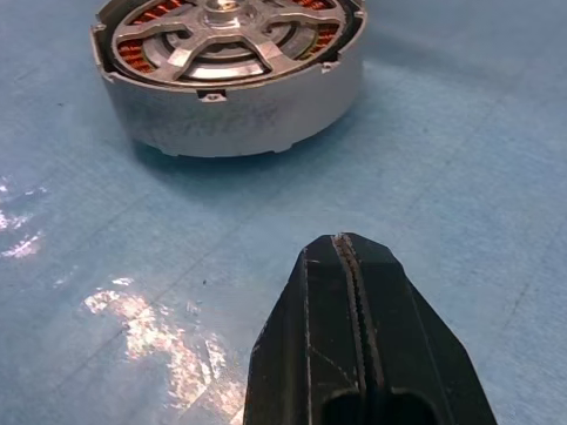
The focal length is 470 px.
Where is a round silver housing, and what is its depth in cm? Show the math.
Pixel: (225, 61)
Endpoints: (100, 71), (358, 49)
Size in pixels = sqrt((358 - 100)^2 + (71 - 49)^2) = 259 px
Physical size ≈ 8.0 cm
Distance = focal length * physical size / size in pixels = 470 * 8.0 / 259 = 14.5 cm
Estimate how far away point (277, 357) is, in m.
0.065
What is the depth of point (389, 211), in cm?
14.2
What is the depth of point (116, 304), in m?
0.128
